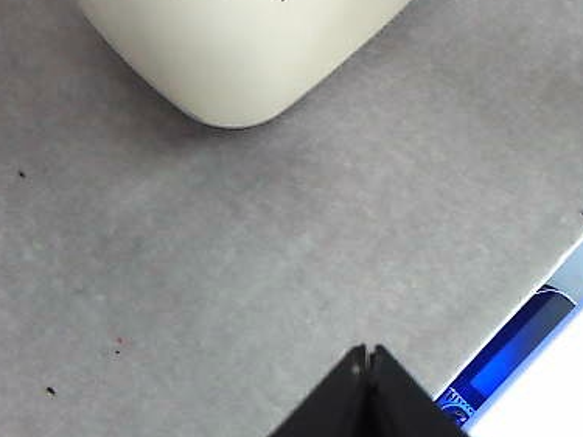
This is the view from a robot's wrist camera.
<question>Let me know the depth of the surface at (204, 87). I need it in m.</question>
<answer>The camera is 0.359 m from the surface at (204, 87).</answer>
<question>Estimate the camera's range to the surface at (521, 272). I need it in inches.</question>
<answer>About 15.9 in.</answer>
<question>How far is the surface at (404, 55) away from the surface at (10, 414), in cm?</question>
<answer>I get 30.2 cm.</answer>
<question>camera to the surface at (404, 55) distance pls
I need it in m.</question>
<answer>It's about 0.434 m away.</answer>
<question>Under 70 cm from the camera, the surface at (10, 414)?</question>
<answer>yep</answer>
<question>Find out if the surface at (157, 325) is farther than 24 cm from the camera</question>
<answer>yep</answer>
